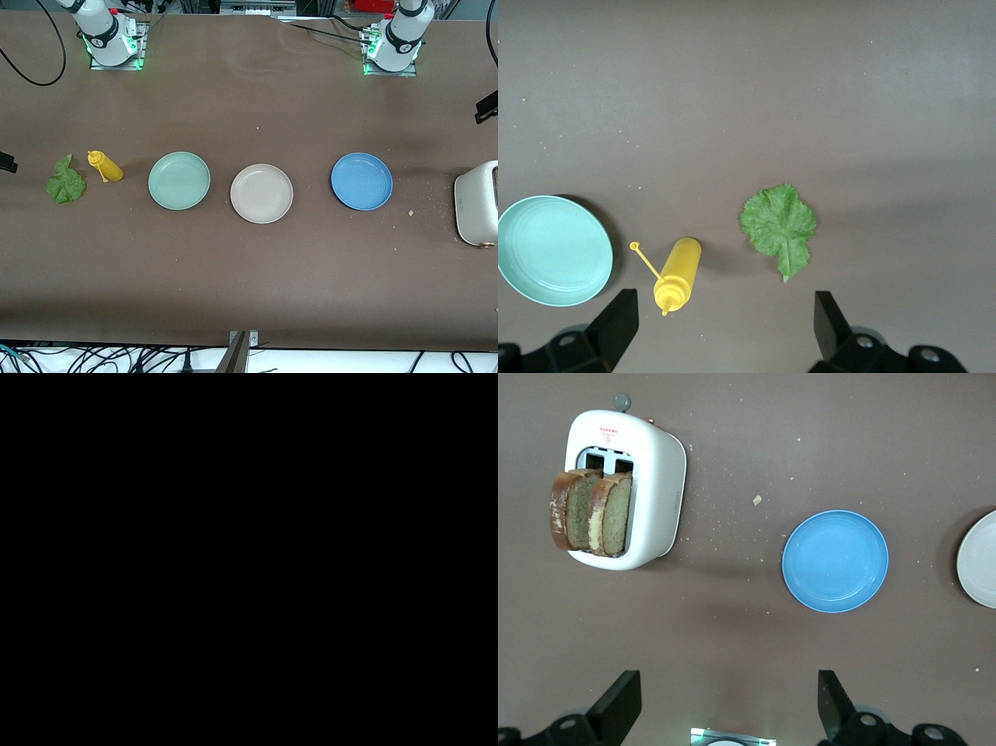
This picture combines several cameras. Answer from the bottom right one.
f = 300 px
Query: Edge to edge, how wide is the blue plate at (835, 560)?
Result: 0.200 metres
Query: Taking depth into account, what's the distance between the blue plate at (835, 560) and the toaster at (658, 490)?
Result: 0.348 metres
Query: How far away does the blue plate at (835, 560) sit from the point where this was shot?
Result: 0.585 metres
Query: How much distance separates the camera from the toaster at (658, 490)?
Result: 0.439 metres
